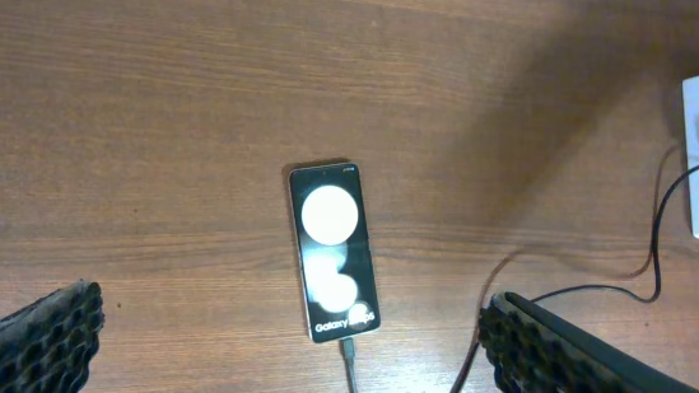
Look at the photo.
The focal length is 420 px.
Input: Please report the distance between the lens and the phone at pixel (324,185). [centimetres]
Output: 40.2 cm.
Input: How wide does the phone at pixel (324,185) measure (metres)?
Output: 0.070 m wide.
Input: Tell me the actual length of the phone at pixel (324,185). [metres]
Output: close to 0.164 m
